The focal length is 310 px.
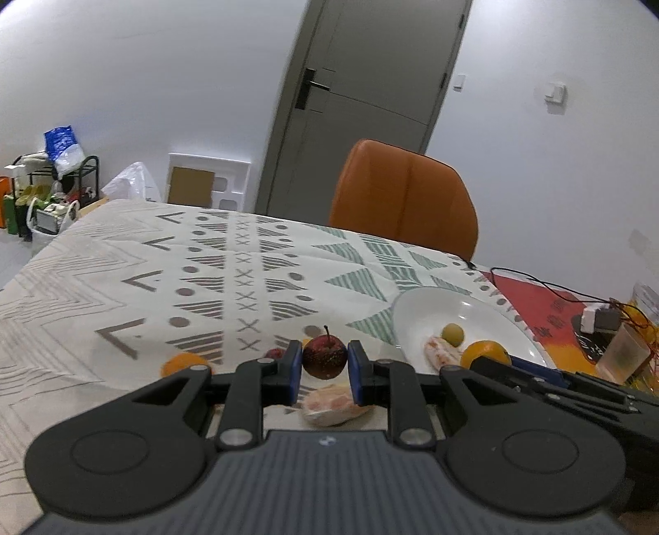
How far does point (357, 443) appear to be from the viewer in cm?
5.8

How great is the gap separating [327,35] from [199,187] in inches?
42.08

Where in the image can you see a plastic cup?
(622, 350)

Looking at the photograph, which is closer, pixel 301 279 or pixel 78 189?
pixel 301 279

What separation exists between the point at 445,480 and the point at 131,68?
1887 millimetres

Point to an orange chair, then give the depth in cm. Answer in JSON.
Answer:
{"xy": [403, 198], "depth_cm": 81.5}

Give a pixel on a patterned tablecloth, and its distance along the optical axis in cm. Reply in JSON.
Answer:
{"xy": [123, 280], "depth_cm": 26.9}

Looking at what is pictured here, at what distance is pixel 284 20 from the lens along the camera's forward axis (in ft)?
3.776

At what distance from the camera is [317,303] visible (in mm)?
327

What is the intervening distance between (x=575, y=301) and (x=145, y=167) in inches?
74.07

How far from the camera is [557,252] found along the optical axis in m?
0.822

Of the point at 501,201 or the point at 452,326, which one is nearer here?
the point at 452,326

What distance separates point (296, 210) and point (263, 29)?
1.060 m

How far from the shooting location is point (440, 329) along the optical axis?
0.337 metres

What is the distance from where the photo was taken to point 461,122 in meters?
1.347

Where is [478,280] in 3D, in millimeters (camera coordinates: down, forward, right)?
(11, 500, 271)

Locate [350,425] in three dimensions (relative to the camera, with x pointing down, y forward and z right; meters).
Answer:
(0.115, 0.214, 0.018)

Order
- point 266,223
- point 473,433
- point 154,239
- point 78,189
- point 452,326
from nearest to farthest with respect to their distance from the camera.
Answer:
point 473,433
point 452,326
point 154,239
point 266,223
point 78,189

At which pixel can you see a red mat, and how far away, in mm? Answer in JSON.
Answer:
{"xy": [531, 301], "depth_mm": 543}

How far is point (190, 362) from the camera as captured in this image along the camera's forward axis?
184 mm

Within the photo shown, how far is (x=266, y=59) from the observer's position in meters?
1.262

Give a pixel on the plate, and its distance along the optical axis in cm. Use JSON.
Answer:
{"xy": [416, 313], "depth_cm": 32.6}

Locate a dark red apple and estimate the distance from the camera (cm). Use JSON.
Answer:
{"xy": [324, 357], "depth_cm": 13.4}
